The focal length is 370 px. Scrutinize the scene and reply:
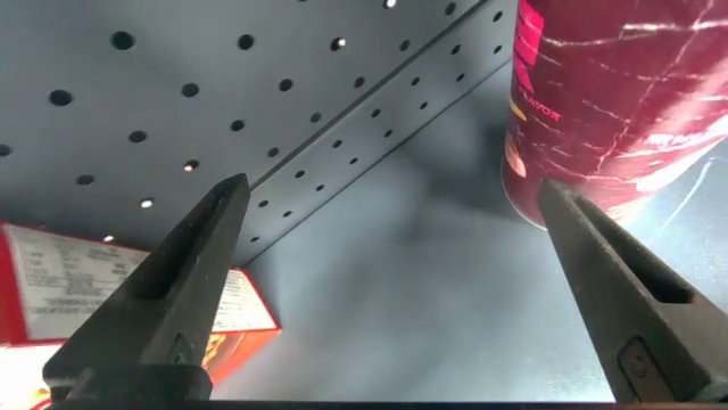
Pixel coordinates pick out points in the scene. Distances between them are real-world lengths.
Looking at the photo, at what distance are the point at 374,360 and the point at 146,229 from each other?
125mm

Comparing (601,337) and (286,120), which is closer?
(601,337)

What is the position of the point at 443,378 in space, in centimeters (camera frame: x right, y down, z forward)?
(3.8, 8.2, 17.8)

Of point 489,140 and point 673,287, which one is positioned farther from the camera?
point 489,140

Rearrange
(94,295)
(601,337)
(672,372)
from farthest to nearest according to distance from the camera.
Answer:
(94,295) → (601,337) → (672,372)

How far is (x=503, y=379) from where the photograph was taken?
6.69 inches

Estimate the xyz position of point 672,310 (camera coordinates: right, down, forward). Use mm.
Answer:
(63, 21, 75)

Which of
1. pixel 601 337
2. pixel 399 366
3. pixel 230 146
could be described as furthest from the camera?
pixel 399 366

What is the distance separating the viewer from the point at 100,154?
0.405 ft

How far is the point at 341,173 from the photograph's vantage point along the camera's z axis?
209 mm

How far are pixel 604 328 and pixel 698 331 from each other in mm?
21

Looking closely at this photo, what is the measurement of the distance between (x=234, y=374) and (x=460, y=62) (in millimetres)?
210

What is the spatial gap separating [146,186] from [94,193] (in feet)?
0.054

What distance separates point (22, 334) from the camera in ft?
0.313

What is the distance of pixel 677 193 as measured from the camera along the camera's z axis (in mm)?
166

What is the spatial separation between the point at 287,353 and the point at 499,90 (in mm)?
187

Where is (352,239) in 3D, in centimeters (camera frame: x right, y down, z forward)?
(-0.6, 1.8, 21.3)

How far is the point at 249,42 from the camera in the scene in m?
0.122

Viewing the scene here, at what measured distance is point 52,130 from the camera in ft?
0.360

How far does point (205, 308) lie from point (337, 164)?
122 mm

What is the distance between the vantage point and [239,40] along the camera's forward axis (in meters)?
0.119

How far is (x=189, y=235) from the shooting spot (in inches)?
3.69

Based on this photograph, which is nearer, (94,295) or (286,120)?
(94,295)
